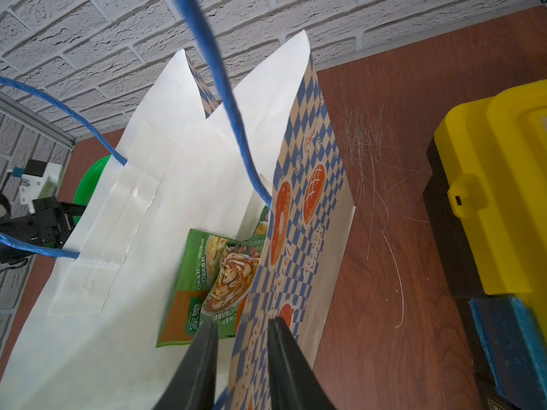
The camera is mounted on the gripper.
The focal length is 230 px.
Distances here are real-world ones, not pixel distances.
The distance from the point at 507,76 to the point at 496,71 is 1.4 centimeters.
The point at 162,14 lies at a distance from the point at 219,398 of about 54.0 centimeters.
The point at 348,21 sits 43.3 centimeters from the camera.
